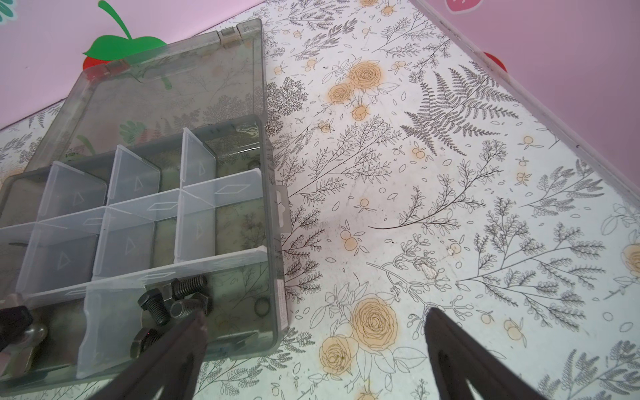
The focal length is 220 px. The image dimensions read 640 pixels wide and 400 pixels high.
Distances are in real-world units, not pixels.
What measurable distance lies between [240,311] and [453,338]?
0.190 metres

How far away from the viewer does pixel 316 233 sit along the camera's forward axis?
22.9 centimetres

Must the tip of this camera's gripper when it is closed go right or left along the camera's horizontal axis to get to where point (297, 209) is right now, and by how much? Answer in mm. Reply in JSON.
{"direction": "left", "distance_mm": 21}

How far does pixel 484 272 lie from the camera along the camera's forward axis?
0.195 meters

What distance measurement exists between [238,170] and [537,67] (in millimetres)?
380

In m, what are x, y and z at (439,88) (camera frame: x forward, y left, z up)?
(0.266, -0.146, 0.119)

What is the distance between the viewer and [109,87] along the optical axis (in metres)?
0.358

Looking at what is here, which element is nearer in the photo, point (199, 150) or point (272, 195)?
point (272, 195)

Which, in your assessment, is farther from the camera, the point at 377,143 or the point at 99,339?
the point at 377,143

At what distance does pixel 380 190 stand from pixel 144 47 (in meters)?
0.455

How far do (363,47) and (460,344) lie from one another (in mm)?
331

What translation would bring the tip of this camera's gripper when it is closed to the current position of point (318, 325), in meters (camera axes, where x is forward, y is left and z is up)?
(0.105, -0.002, -0.057)

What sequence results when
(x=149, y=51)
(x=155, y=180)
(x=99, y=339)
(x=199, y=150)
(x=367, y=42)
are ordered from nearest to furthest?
(x=99, y=339), (x=199, y=150), (x=155, y=180), (x=367, y=42), (x=149, y=51)

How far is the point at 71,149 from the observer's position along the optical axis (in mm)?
292

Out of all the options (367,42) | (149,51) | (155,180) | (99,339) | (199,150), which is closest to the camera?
(99,339)

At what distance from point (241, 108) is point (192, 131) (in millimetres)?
86

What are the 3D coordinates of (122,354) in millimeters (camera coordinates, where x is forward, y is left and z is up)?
(189, 164, -125)

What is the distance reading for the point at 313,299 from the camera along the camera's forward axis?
0.681 ft

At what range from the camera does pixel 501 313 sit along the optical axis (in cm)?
18.3

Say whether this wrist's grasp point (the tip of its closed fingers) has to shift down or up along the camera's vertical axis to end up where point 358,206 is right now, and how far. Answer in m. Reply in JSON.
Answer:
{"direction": "up", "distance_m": 0.041}

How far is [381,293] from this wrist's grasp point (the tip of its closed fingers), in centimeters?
12.5

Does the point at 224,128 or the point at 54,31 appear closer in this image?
the point at 224,128

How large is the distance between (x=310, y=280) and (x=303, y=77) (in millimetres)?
242

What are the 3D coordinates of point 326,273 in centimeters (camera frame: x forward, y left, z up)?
(21.4, -1.0, -6.9)

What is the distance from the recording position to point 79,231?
0.768 feet

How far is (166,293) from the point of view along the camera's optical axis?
0.205 m

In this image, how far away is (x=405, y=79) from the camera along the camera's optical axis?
278 millimetres
